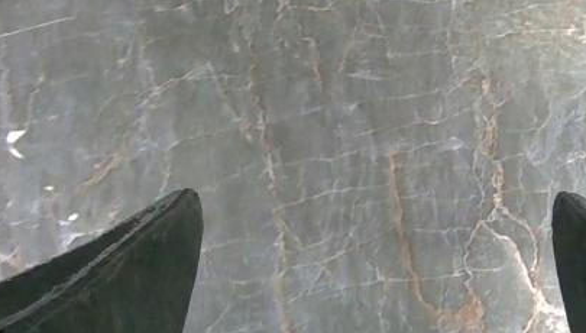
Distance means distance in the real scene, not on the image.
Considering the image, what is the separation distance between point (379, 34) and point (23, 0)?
5.93 inches

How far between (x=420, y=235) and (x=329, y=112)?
5.9cm

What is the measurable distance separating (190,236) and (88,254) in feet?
0.12

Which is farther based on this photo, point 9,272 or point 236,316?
point 9,272

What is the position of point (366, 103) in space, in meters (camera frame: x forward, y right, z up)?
(0.240, 0.029, 0.024)

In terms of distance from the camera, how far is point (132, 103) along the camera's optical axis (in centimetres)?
26.5

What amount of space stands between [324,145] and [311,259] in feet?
0.15

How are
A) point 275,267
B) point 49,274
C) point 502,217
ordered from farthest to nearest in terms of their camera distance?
point 275,267 > point 502,217 > point 49,274

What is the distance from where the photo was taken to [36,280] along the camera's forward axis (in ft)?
0.33

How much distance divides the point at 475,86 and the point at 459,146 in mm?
24

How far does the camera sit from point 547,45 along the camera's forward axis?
0.727ft

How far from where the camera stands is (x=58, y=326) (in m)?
0.09

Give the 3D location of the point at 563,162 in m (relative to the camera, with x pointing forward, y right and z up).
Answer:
(0.222, 0.101, 0.001)

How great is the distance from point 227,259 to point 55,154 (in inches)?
3.33

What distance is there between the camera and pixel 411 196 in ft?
0.78

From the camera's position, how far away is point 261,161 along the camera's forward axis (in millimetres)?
252

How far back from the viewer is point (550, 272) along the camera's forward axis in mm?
225

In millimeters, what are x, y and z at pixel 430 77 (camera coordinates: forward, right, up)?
(233, 53, 34)

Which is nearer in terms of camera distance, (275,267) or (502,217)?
(502,217)

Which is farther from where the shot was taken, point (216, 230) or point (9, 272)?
point (9, 272)

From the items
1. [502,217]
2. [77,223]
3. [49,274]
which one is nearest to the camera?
[49,274]

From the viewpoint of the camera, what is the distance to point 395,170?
23.8 cm

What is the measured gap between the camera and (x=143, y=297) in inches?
4.70
